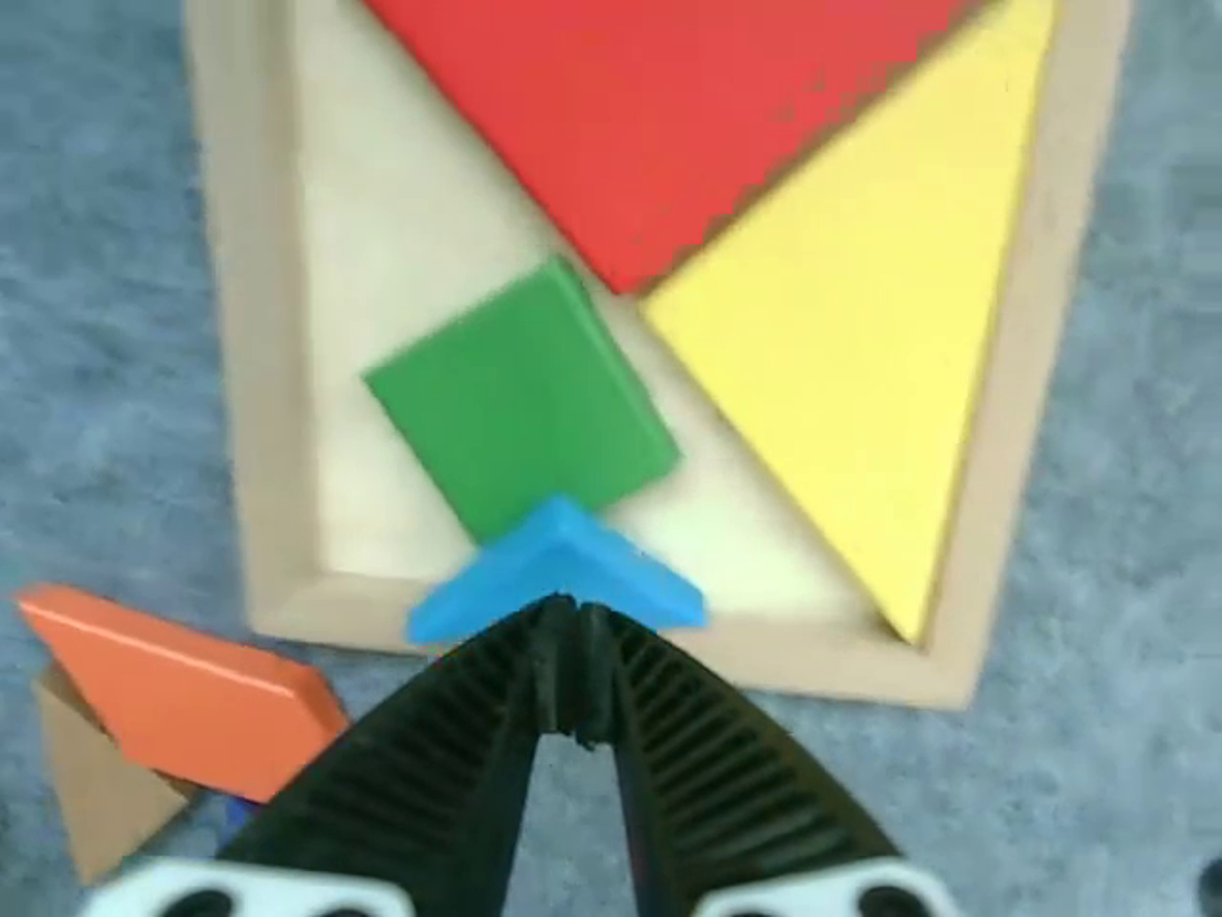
The straight-line distance between the square wooden tray located at <319, 543> and the small light-blue triangle located at <562, 553> is 4.4 centimeters.
As for the yellow triangle located at <829, 319> and the square wooden tray located at <319, 543>, the farther away is the square wooden tray.
The green square located at <520, 405> measures 3.4 centimeters across.
